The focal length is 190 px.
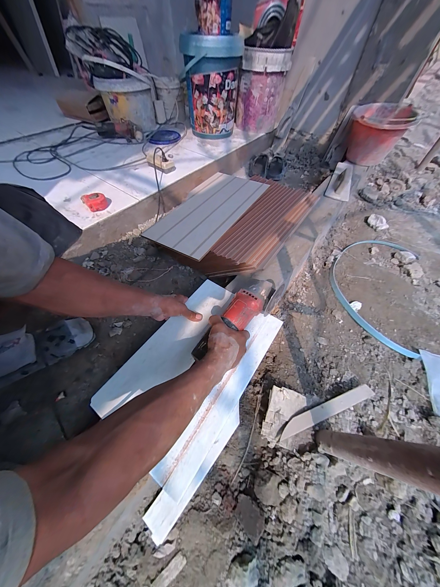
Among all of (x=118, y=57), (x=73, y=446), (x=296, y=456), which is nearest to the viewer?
(x=73, y=446)

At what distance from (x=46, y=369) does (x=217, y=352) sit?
493 mm

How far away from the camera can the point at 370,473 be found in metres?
0.420

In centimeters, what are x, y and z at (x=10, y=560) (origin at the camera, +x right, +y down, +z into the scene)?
(-13.2, 16.8, 11.9)

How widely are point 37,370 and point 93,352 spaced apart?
0.128 meters

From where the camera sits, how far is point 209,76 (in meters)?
1.000

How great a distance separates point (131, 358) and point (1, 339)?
27.9 centimetres

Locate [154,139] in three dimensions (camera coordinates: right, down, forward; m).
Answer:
(-0.404, -0.947, 1.165)

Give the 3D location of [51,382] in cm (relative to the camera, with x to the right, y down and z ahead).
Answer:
(-43.6, 23.0, 48.9)

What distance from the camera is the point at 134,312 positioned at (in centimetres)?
40.2

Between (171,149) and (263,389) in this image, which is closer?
(263,389)

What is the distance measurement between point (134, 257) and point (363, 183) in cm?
136.3

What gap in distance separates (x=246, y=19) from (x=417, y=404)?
1.898 meters

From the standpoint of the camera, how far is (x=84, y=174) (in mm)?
919

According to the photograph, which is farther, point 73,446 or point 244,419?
point 244,419

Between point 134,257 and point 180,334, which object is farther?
point 134,257

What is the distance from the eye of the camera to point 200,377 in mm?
281

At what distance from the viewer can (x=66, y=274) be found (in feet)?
1.002

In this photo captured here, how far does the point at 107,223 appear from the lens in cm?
73.5

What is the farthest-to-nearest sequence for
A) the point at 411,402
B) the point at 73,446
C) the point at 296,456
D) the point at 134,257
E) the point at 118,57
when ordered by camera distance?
the point at 118,57 > the point at 134,257 > the point at 411,402 > the point at 296,456 > the point at 73,446

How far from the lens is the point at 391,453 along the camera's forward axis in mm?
231

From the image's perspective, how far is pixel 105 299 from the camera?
344 mm

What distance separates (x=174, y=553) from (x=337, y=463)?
358 mm
